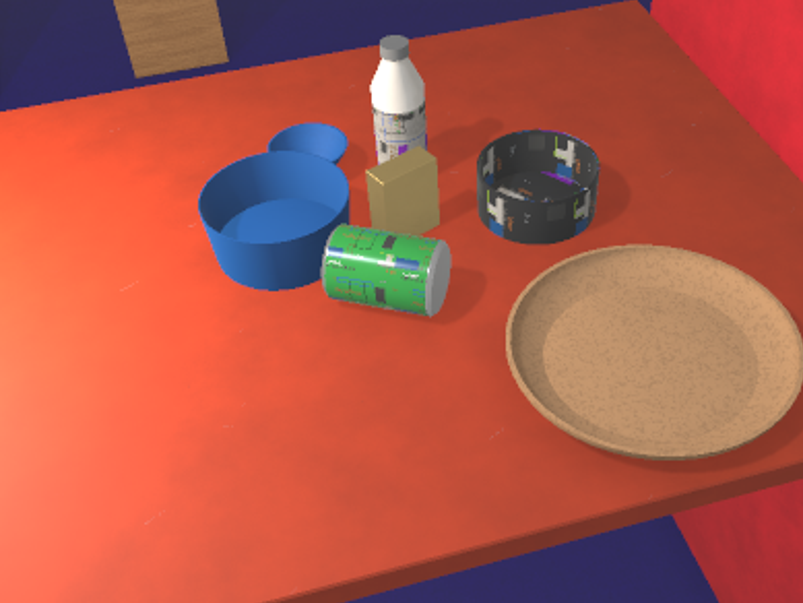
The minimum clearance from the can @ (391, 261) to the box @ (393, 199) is 3.1 centimetres.
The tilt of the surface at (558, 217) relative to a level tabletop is 90°.
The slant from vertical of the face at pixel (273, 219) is 90°.
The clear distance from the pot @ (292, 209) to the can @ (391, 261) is 0.7 centimetres.
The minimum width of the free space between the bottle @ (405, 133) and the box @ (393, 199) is 4.7 centimetres.
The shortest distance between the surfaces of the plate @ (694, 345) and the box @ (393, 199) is 15.2 centimetres.
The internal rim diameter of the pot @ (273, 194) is 15.0 centimetres.
